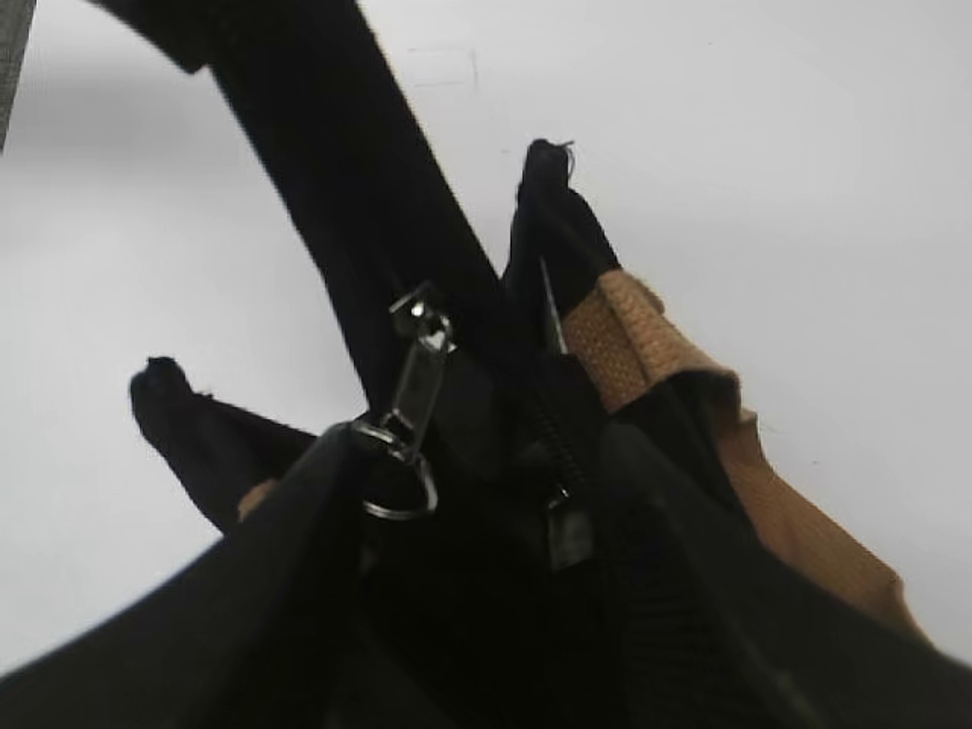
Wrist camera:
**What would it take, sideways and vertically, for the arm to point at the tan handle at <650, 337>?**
Right: 3 centimeters; up: 2 centimeters

